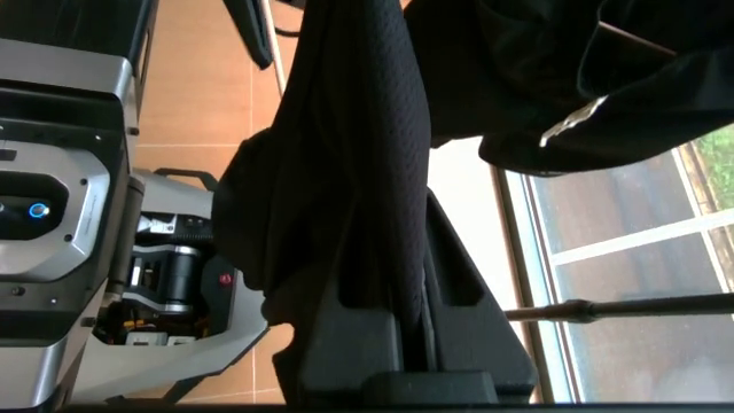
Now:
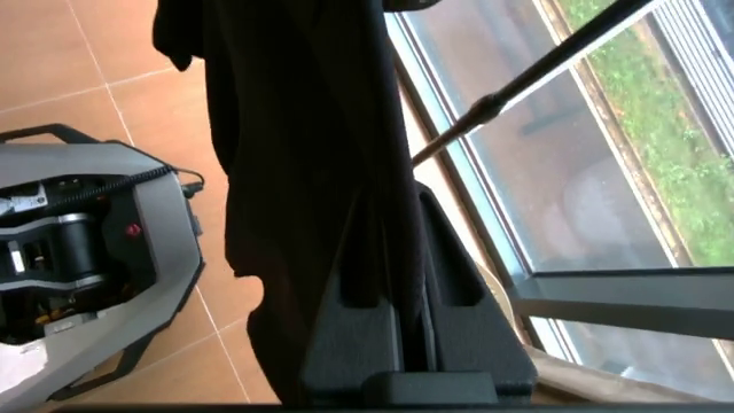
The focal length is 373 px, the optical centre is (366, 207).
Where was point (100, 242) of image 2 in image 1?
[197, 277]
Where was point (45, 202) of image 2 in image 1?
[172, 231]
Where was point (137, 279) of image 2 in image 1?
[211, 317]
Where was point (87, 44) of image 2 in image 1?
[251, 110]
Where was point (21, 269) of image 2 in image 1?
[135, 283]
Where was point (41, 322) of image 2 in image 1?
[127, 327]
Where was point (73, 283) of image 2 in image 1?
[164, 306]
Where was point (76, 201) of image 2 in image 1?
[194, 237]
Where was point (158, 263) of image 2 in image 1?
[234, 313]
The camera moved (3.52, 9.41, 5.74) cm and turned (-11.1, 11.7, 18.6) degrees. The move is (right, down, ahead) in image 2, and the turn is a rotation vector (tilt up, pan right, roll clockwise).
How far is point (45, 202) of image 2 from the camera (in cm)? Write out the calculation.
Same point in image 1: (172, 231)
Lens distortion: too large to triangulate
Depth ≈ 83.6 cm
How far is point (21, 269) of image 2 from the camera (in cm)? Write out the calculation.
Same point in image 1: (135, 283)
Lens distortion: too large to triangulate
Depth ≈ 74.2 cm
